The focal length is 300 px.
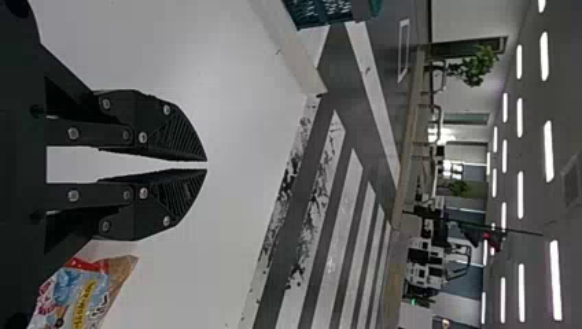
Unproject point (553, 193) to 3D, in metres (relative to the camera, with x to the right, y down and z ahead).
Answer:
(3.988, 0.477, 4.565)

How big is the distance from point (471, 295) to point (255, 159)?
11233 mm

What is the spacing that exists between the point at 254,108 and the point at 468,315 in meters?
11.289

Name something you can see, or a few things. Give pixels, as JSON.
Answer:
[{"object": "bag", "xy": [83, 291]}]

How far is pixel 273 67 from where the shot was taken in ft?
1.889

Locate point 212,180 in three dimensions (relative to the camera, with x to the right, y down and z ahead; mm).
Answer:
(-123, 25, 438)

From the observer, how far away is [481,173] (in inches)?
360.90

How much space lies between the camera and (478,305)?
360.85 inches

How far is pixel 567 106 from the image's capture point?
427.7cm

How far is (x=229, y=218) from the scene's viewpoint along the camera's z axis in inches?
18.90

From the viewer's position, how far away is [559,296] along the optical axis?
4220 millimetres

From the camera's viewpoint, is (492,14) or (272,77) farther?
(492,14)

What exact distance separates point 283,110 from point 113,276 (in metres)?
0.430

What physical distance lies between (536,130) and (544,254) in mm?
2168

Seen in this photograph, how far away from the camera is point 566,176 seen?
4.220 meters

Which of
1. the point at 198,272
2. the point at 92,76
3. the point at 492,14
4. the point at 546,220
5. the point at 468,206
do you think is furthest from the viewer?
the point at 468,206

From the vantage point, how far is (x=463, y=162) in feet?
30.979

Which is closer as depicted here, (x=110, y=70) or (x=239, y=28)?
(x=110, y=70)
